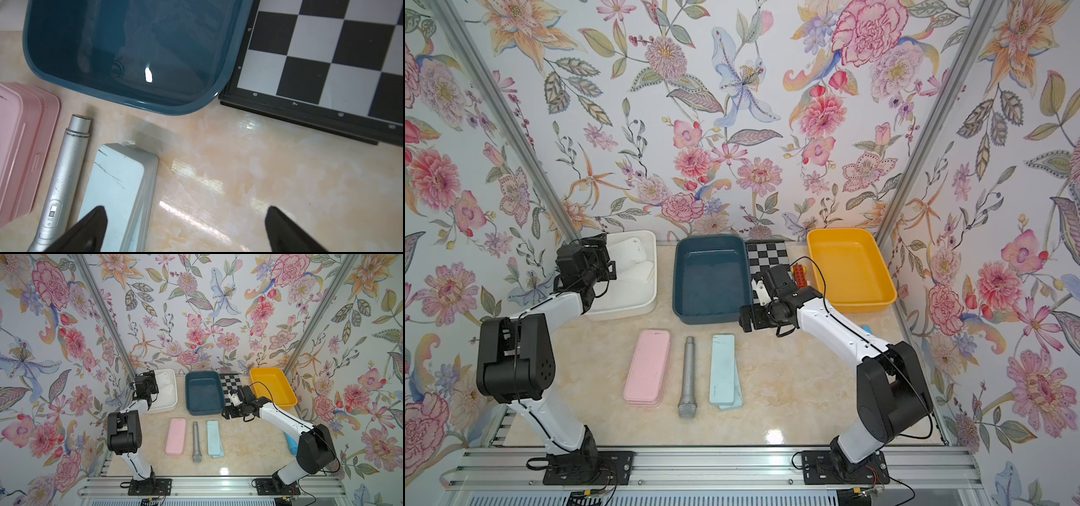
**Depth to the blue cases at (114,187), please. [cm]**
17.4 centimetres

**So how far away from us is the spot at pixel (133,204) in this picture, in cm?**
17.0 centimetres

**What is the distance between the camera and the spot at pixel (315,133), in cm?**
18.8 centimetres

